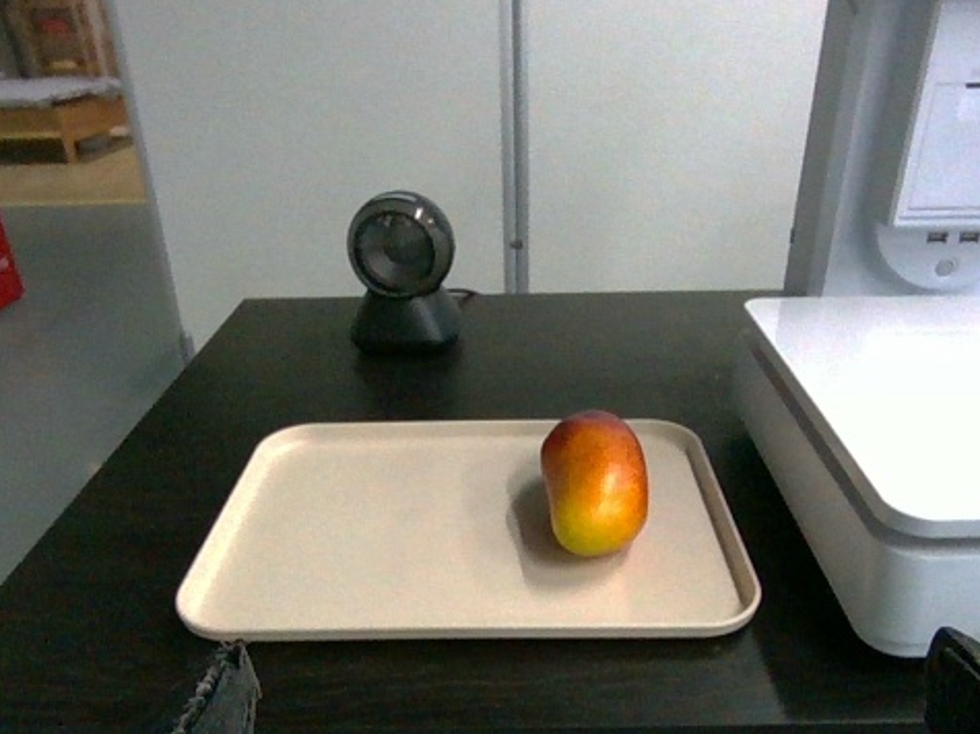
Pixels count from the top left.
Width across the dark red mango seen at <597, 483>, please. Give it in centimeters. About 5.8 centimeters
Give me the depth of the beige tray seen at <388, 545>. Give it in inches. About 19.0 inches
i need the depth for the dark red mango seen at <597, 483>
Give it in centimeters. About 44.4 centimeters
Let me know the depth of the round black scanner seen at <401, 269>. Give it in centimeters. About 71.2 centimeters
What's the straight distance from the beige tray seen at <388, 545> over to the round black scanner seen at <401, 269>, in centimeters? About 31.8 centimeters
